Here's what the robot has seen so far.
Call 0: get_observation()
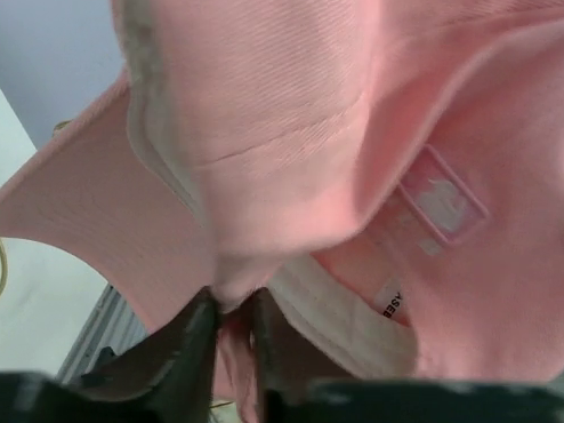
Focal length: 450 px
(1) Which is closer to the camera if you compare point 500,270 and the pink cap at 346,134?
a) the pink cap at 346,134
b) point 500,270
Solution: a
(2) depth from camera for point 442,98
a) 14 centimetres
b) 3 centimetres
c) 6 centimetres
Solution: a
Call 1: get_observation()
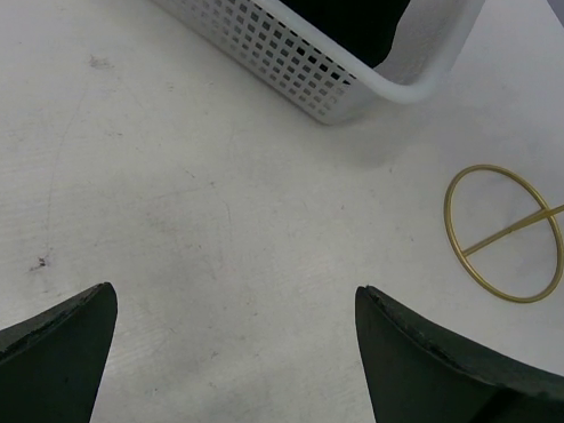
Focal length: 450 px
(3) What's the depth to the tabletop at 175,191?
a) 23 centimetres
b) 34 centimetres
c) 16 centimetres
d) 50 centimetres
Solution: b
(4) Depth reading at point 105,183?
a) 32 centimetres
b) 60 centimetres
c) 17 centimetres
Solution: a
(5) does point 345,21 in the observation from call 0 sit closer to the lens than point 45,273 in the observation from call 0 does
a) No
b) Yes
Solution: b
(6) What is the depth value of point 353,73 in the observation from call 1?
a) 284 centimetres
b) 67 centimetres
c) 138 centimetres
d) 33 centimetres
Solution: d
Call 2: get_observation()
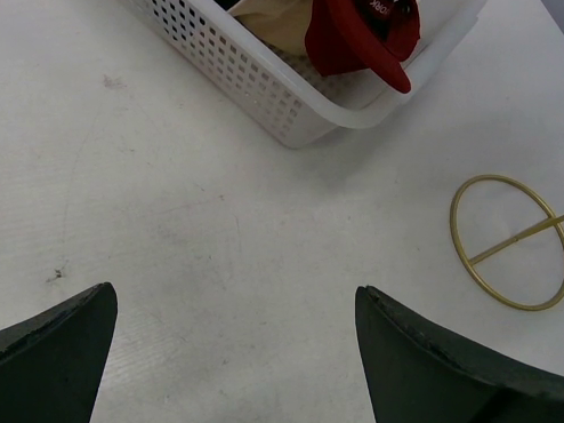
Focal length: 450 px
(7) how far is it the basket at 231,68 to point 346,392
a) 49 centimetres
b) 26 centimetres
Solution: b
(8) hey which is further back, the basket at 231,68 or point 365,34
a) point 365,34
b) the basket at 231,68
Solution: b
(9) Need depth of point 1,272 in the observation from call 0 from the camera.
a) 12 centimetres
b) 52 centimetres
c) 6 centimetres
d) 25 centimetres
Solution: b
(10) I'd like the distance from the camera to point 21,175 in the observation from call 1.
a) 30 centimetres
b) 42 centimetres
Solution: a
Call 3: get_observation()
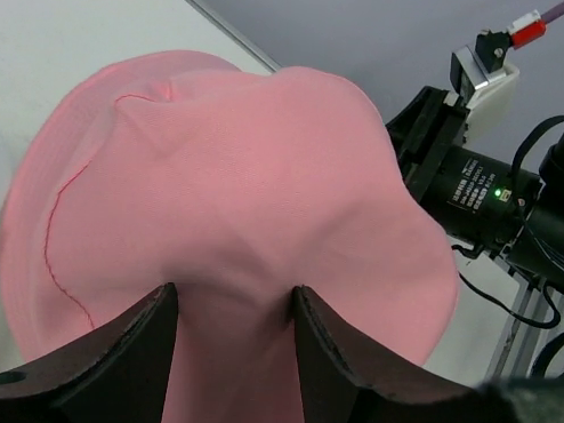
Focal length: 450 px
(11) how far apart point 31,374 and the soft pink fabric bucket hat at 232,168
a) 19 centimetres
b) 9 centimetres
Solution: b
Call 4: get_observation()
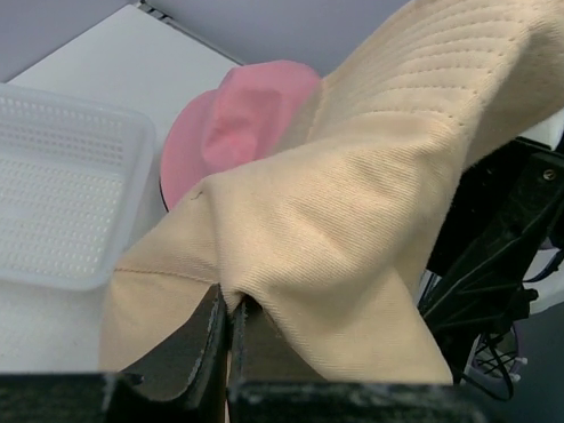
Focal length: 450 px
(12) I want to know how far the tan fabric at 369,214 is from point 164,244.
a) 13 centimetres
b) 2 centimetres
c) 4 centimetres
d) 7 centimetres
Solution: d
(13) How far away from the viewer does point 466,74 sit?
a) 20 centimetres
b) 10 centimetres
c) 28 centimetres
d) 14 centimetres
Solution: d
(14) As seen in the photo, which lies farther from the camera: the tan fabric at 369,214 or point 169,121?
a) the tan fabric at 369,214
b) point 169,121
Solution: b
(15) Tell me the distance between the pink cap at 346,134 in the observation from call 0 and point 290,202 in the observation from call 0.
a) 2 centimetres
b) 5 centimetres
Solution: a
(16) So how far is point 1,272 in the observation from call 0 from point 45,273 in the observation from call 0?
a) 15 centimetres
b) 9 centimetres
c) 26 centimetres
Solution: b
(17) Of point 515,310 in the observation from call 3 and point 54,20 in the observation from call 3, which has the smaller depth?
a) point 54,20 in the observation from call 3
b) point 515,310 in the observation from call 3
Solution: a
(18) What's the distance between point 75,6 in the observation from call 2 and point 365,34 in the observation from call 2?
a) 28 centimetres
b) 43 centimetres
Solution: a
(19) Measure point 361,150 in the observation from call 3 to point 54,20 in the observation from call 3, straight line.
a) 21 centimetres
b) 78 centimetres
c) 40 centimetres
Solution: c
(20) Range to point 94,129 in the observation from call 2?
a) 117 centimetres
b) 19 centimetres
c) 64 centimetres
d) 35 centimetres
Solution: d
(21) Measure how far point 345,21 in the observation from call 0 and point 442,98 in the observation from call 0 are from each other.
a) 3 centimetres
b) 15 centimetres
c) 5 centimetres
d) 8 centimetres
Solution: c
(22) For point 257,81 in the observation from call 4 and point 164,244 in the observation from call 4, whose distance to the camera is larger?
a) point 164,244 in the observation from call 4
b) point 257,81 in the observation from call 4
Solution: b
